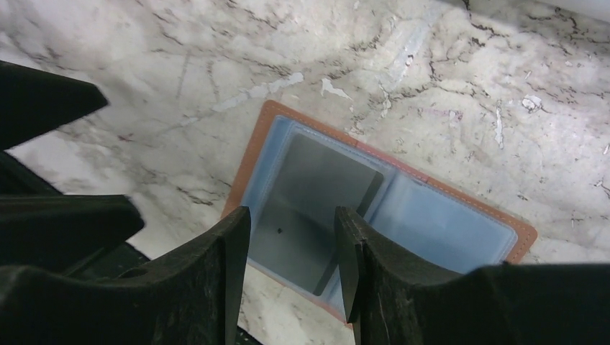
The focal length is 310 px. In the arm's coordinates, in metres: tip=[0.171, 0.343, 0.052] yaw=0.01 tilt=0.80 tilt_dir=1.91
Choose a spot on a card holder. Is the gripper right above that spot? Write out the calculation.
Card holder: at (310, 172)
Where the gripper would land: (313, 198)
Error right in the picture ~ -0.002 m
Error up in the picture ~ 0.015 m
Picture right, in the arm's axes = (cos(yaw), sin(yaw)) = (cos(0.01), sin(0.01)) = (1.000, 0.010)
Picture up, in the arm's axes = (-sin(yaw), cos(yaw)) = (-0.010, 1.000)
Move = error right * picture right + error up * picture up = -0.002 * (1.000, 0.010) + 0.015 * (-0.010, 1.000) = (-0.002, 0.015) m
New position = tip + move = (0.171, 0.343) + (-0.002, 0.015) = (0.169, 0.358) m
Length of the move = sqrt((-0.002)**2 + 0.015**2) = 0.015 m
Lined up (within 0.02 m)? 0.015 < 0.02, so yes
